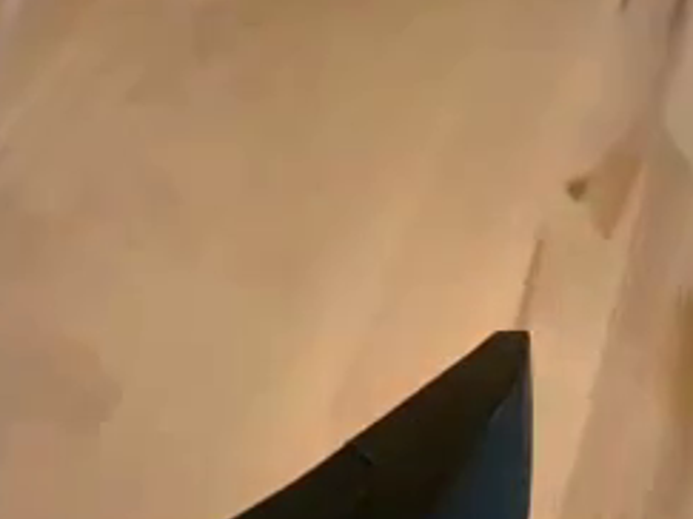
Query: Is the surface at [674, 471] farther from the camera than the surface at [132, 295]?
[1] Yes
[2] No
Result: 1
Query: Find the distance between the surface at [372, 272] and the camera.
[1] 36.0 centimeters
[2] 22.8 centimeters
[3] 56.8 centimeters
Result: 2
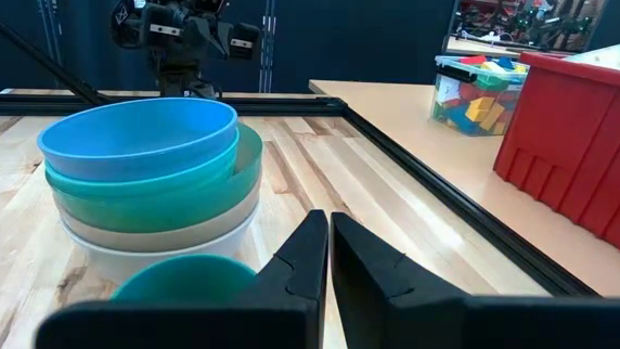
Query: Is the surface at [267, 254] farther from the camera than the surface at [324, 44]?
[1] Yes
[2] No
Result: 2
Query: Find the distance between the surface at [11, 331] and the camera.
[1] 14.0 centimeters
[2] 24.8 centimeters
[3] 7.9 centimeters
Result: 2
